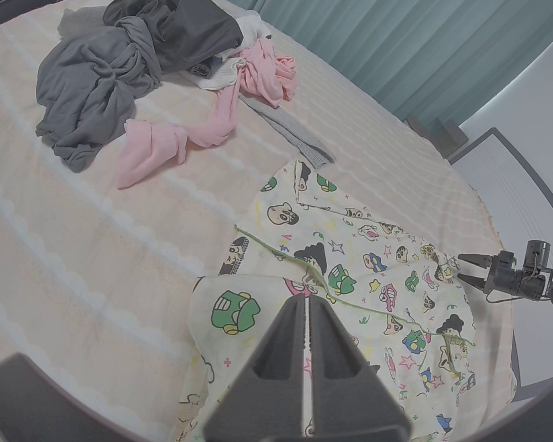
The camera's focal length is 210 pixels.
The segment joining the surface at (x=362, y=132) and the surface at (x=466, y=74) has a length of 1.29 m.
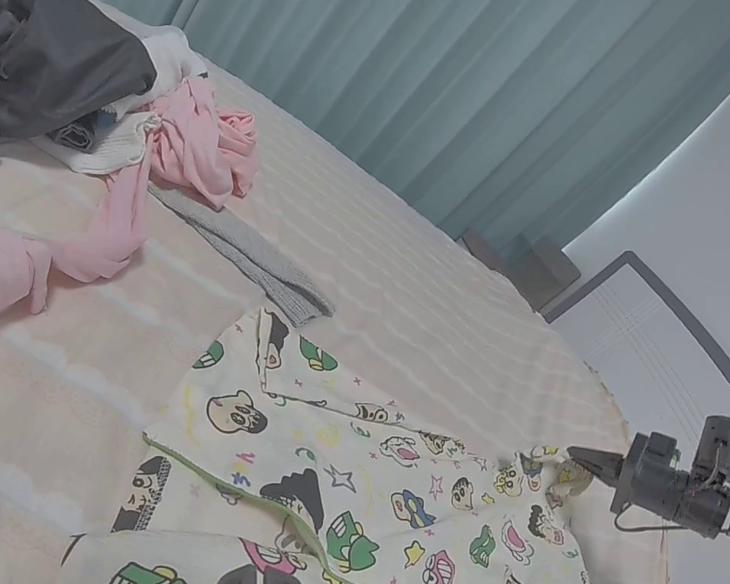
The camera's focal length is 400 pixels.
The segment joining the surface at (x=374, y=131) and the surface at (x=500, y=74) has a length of 0.49 m.
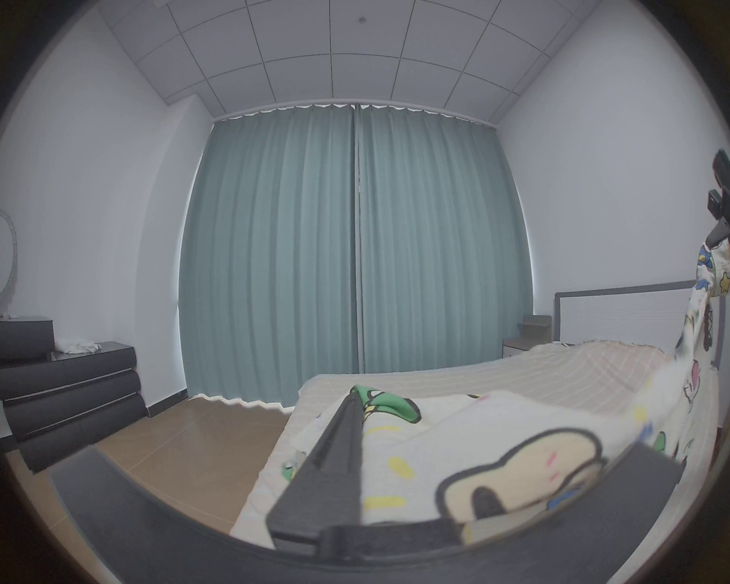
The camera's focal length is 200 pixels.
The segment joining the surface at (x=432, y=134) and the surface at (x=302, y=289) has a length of 1.97 m.
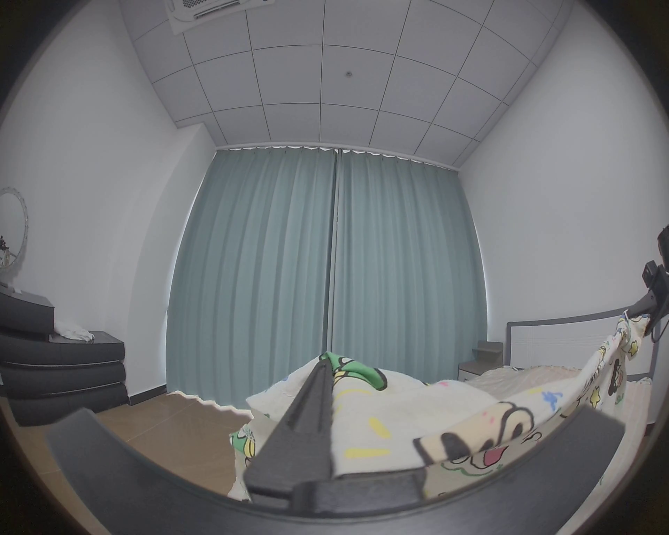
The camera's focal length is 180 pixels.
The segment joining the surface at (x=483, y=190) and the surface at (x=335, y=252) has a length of 1.92 m.
